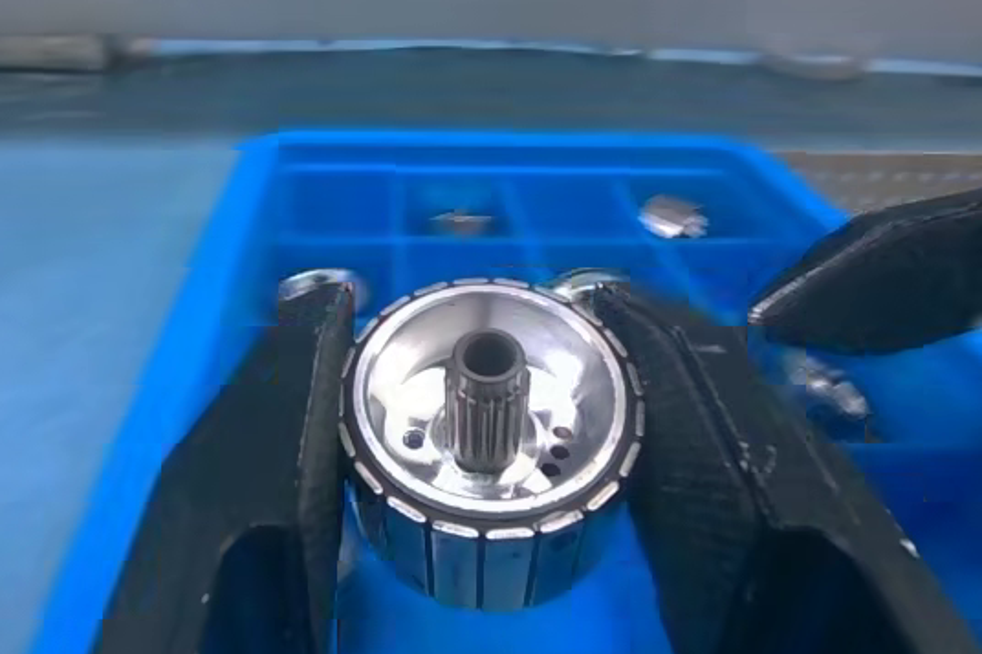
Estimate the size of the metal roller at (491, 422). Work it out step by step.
True size ≈ 3.8 cm
Opposite edges: (470, 606), (508, 282)
Size in pixels = √((508 − 470)² + (606 − 282)²) = 326 px
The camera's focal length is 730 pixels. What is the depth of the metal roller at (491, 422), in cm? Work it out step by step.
Depth = focal length × true size / size in pixels = 730 × 3.8 / 326 = 8.5 cm
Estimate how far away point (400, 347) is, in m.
0.089
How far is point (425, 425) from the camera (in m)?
0.084
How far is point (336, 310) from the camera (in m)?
0.094
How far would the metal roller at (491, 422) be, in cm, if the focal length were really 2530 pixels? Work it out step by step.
Depth = focal length × true size / size in pixels = 2530 × 3.8 / 326 = 29.5 cm
